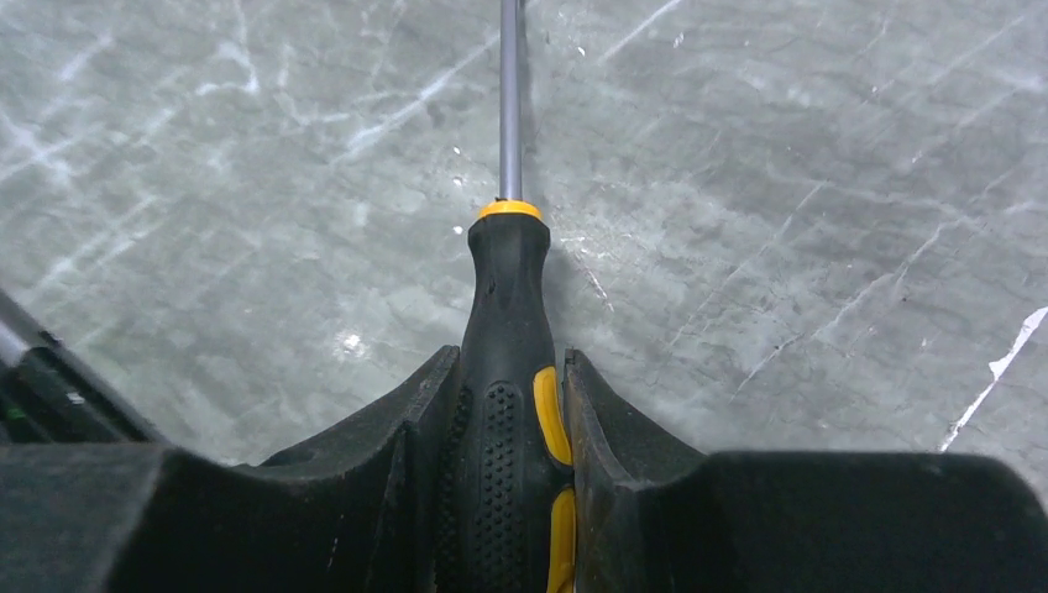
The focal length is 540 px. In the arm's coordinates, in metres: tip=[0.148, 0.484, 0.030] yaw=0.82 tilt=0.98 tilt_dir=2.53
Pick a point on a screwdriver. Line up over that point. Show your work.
Screwdriver: at (507, 309)
Going straight down, the gripper lands at: (513, 361)
Gap right in the image ≈ 0.005 m
Gap up in the image ≈ 0.013 m
Image right, in the arm's axes = (cos(yaw), sin(yaw)) = (cos(0.82), sin(0.82)) = (0.682, 0.731)
Image up, in the arm's axes = (-sin(yaw), cos(yaw)) = (-0.731, 0.682)
Move = gap right * image right + gap up * image up = 0.005 * (0.682, 0.731) + 0.013 * (-0.731, 0.682) = (-0.006, 0.013) m
Target = tip + move = (0.148, 0.484) + (-0.006, 0.013) = (0.142, 0.497) m
Distance to move = sqrt((-0.006)^2 + 0.013^2) = 0.014 m
Lined up before the move (within 0.02 m)? 0.014 < 0.02, so yes
